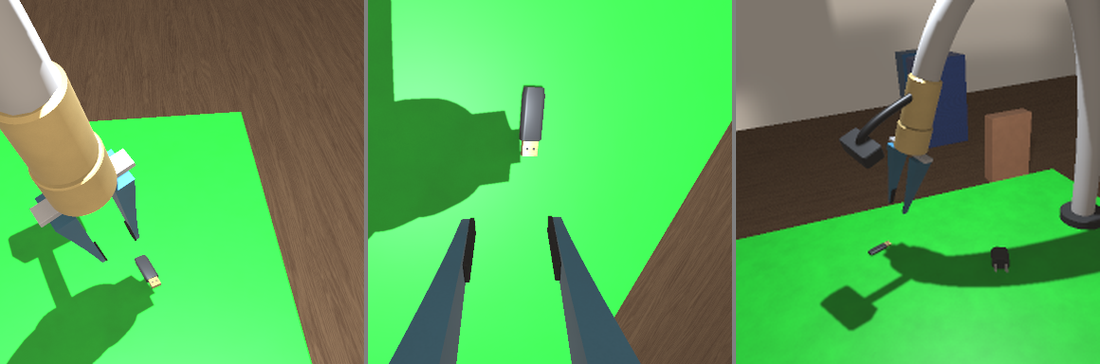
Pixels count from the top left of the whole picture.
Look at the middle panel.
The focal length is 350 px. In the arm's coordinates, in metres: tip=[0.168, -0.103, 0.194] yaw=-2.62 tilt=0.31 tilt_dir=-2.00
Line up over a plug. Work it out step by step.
Plug: at (531, 119)
Spot straight below the gripper: (475, 165)
Offset right in the picture ~ 0.043 m
Offset up in the picture ~ 0.032 m
Picture right, in the arm's axes = (cos(yaw), sin(yaw)) = (cos(-2.62), sin(-2.62)) = (-0.867, -0.498)
Picture up, in the arm's axes = (-sin(yaw), cos(yaw)) = (0.498, -0.867)
Move = offset right * picture right + offset up * picture up = 0.043 * (-0.867, -0.498) + 0.032 * (0.498, -0.867) = (-0.021, -0.049) m
Target = tip + move = (0.168, -0.103) + (-0.021, -0.049) = (0.147, -0.152) m
Length of the move = sqrt((-0.021)**2 + (-0.049)**2) = 0.053 m
Lined up before moving (within 0.02 m)? 0.053 >= 0.02, so no
